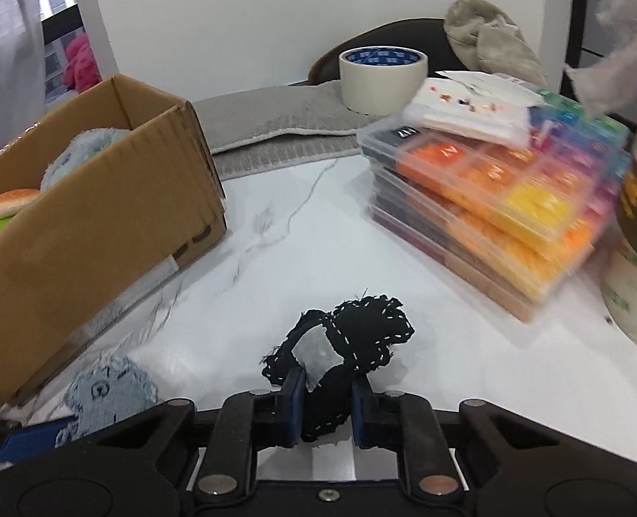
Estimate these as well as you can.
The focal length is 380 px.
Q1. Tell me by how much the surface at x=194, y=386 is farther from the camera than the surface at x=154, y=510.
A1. About 13.5 centimetres.

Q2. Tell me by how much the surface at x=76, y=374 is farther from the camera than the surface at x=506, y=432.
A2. About 11.6 centimetres.

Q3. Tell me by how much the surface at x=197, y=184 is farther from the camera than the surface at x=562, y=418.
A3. About 6.0 centimetres.

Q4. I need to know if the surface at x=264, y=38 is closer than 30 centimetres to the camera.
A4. No.

